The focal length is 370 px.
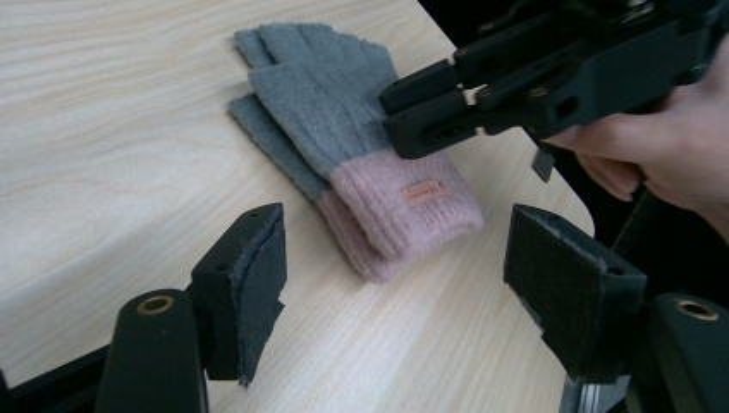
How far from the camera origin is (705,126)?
156 millimetres

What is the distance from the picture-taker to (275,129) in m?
0.189

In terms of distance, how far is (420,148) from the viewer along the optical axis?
17.5 centimetres

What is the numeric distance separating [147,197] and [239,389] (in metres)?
0.083

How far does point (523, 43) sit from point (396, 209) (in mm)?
101

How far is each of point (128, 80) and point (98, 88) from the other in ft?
0.042

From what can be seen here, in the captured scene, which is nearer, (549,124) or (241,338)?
(241,338)

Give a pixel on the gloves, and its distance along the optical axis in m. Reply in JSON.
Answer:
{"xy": [334, 104], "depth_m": 0.204}

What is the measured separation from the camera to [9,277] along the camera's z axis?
11.6 cm

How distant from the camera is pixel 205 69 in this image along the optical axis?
0.621 feet

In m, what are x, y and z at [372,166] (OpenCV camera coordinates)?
(0.004, -0.020, 0.183)

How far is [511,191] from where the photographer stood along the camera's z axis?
30.4 centimetres

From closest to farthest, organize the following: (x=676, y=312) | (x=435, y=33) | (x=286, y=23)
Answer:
(x=676, y=312), (x=286, y=23), (x=435, y=33)

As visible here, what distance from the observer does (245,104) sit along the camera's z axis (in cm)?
18.6

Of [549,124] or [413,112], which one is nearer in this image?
[549,124]

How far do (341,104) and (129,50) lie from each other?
0.103 meters

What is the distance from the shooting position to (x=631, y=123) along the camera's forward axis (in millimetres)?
154

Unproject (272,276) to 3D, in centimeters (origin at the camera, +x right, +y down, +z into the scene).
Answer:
(-2.2, 1.6, 8.7)
